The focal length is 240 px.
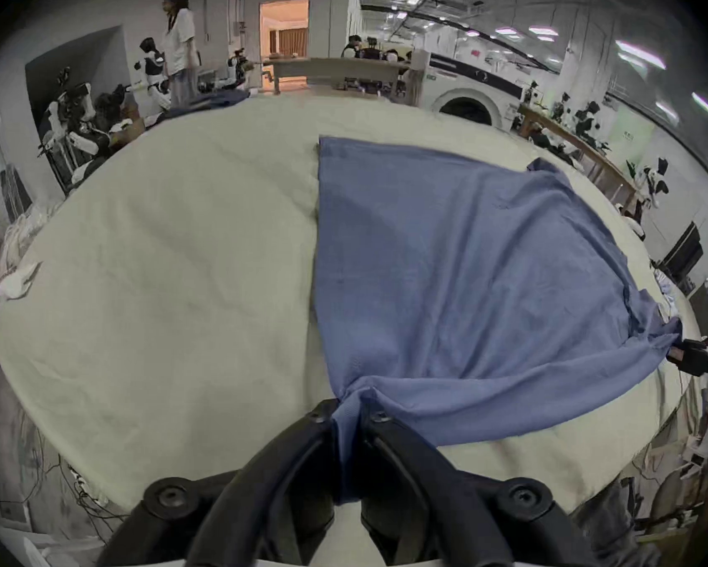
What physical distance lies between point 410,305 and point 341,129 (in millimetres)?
409

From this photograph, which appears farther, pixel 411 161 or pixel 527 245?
pixel 411 161

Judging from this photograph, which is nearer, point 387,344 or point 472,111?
point 387,344

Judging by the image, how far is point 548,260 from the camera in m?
0.243

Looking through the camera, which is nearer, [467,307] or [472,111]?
[467,307]

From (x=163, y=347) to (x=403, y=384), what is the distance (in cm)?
17.1

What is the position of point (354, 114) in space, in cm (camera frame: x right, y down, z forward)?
(0.4, -44.1, 52.1)

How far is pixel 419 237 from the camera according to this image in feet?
0.745

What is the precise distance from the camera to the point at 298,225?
220 millimetres

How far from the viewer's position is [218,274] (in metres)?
0.176

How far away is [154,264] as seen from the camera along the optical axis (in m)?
0.175

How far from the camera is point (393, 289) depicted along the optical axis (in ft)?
0.628

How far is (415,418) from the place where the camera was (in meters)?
0.122

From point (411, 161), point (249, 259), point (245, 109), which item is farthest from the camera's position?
point (245, 109)

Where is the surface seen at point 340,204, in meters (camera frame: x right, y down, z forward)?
(-0.014, -0.083, 0.243)

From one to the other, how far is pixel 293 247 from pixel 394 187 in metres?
0.153

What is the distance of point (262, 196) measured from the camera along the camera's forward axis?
245mm

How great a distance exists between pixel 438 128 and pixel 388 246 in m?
0.539

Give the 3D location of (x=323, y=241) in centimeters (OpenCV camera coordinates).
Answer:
(-2.7, -3.8, 21.0)

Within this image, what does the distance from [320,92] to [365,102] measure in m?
1.266

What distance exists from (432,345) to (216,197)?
0.911ft

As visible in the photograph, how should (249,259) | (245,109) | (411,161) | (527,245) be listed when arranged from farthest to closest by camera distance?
(245,109)
(411,161)
(527,245)
(249,259)

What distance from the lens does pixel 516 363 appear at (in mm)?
149
